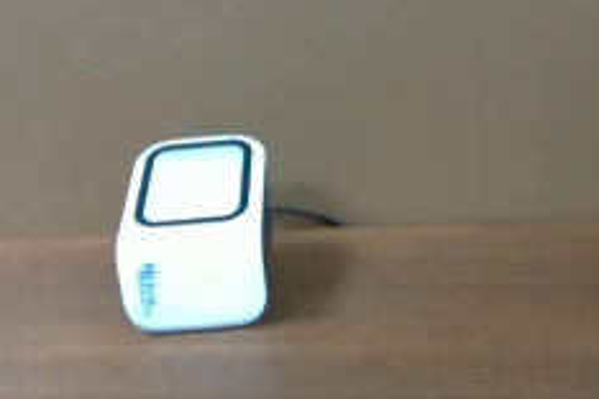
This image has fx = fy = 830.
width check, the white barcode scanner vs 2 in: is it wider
Yes.
